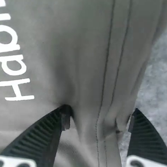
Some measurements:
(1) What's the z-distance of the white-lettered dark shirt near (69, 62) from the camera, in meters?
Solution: 0.092
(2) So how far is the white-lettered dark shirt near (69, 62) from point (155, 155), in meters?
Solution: 0.067
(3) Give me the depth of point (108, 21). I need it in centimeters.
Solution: 7.5
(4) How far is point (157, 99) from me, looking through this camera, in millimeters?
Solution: 110
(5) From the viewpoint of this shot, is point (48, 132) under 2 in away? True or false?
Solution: false
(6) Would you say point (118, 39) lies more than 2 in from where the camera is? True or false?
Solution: true
